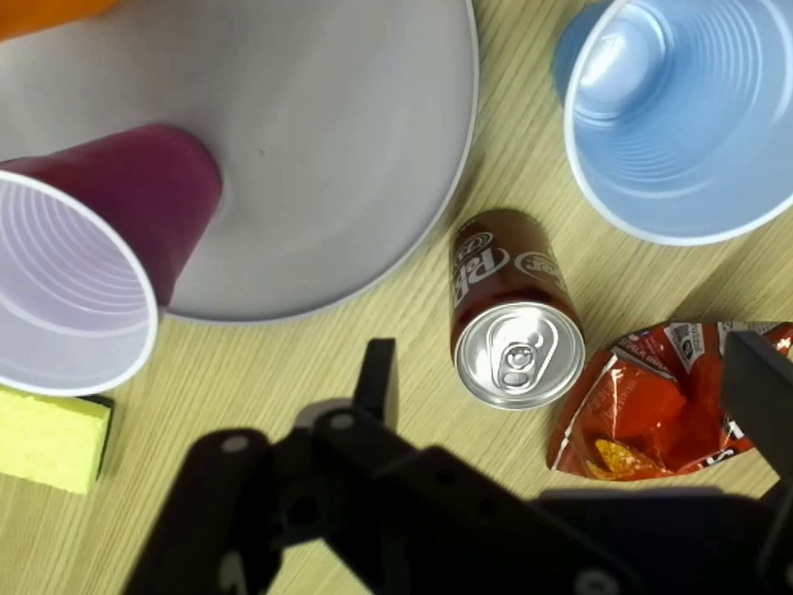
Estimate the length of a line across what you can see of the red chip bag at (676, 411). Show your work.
Real size: about 8.5 cm
Edge pixels: (676, 322), (676, 473)
Apparent size = 473 - 322 = 151 px
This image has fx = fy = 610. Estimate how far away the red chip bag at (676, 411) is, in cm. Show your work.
Distance from the camera = focal length * real size / apparent size = 610 * 8.5 / 151 = 34.3 cm
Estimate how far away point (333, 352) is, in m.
0.37
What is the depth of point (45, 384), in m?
0.23
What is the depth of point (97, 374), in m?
0.24
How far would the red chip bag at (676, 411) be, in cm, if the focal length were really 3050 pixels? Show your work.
Distance from the camera = focal length * real size / apparent size = 3050 * 8.5 / 151 = 171.7 cm
